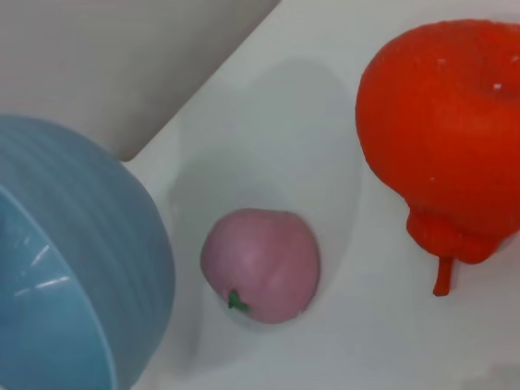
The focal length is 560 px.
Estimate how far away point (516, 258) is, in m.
0.211
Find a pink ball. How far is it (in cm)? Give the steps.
Pixel: (262, 264)
Edge pixels: (200, 260), (319, 272)
Size in the image = sqrt((319 - 200)^2 + (272 - 260)^2) = 120 px
Actual size ≈ 6.3 cm
Depth = focal length * actual size / size in the image = 560 * 6.3 / 120 = 29.4 cm
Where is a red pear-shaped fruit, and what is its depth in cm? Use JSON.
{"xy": [471, 140], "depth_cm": 16.9}
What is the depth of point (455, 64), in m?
0.176
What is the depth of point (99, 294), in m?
0.216
